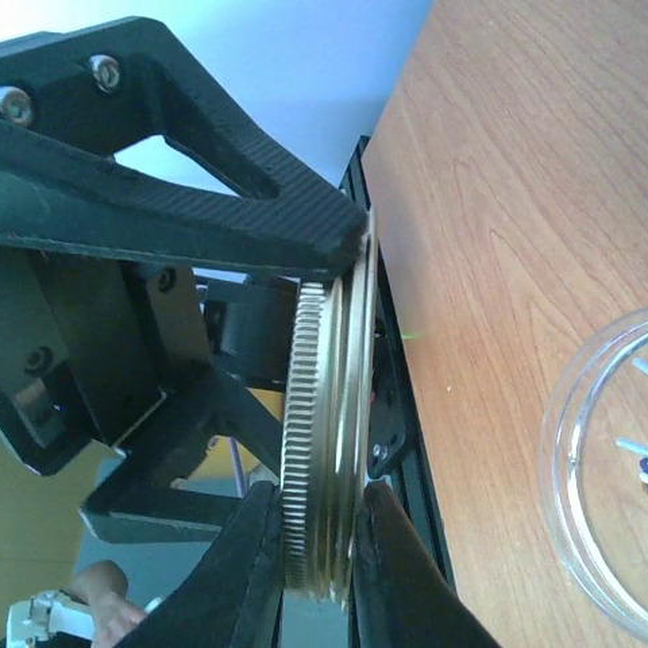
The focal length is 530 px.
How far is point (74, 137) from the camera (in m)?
0.104
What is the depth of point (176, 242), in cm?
8.3
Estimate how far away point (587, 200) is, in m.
0.251
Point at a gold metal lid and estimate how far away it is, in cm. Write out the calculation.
Position in the image: (323, 447)
Endpoints: (315, 596), (336, 279)
Apparent size = √((336 − 315)² + (596 − 279)²) = 318 px
Real size ≈ 5.1 cm
Distance from the camera = focal length × real size / apparent size = 530 × 5.1 / 318 = 8.5 cm
